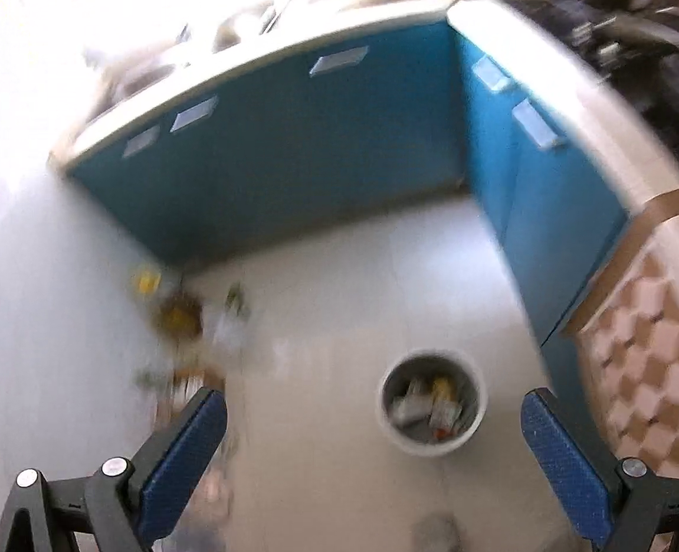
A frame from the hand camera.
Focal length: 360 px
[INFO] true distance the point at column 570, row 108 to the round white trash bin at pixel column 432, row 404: 770 millimeters
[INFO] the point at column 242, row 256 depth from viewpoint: 1458 millimeters
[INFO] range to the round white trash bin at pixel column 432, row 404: 892 millimeters
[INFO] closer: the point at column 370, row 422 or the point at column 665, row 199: The point at column 665, row 199
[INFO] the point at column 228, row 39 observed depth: 872 millimeters
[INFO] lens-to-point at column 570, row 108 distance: 409 millimeters
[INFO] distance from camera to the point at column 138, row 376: 1058 millimeters
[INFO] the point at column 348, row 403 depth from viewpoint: 1055 millimeters
